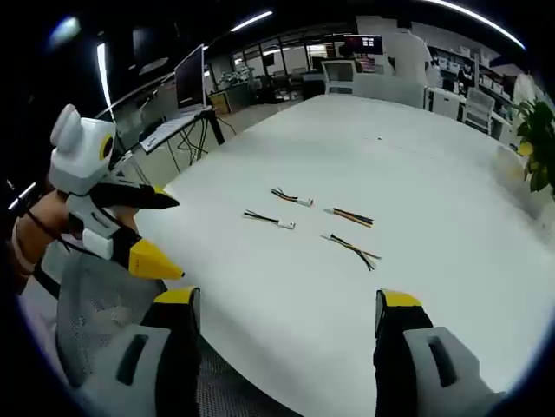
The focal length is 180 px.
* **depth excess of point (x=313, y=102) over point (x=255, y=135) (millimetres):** 235
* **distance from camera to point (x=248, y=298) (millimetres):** 217
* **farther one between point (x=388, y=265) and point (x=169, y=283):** point (x=169, y=283)
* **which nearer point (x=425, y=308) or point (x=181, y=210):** point (x=425, y=308)
